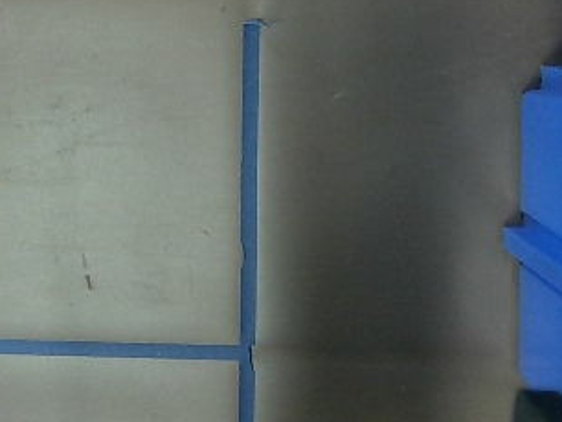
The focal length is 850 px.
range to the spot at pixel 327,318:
0.547 m
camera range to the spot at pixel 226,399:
0.556 m
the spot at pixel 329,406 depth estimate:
0.559 m
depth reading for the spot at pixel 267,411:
0.559 m
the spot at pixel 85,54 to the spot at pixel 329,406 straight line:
0.270 m
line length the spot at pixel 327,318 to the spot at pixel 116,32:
0.221 m
